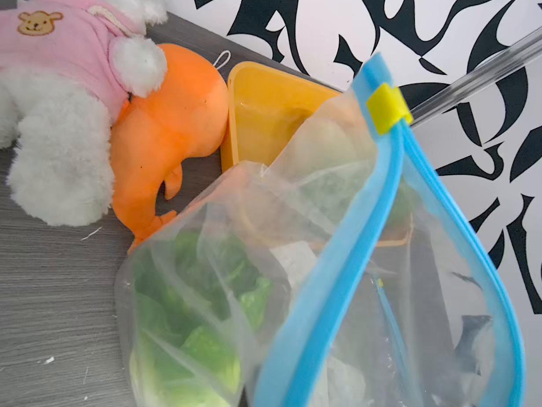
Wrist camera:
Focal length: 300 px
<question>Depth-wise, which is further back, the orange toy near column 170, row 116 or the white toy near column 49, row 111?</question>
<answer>orange toy</answer>
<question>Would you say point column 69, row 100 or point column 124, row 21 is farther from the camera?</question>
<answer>point column 124, row 21</answer>
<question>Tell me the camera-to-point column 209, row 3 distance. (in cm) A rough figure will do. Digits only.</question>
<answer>47</answer>
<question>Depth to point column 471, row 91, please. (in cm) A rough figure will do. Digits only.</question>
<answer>71</answer>
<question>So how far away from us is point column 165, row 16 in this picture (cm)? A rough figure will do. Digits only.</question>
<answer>36</answer>
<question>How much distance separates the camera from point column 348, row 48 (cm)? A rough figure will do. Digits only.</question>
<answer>59</answer>
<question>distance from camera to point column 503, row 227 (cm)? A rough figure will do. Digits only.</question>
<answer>63</answer>
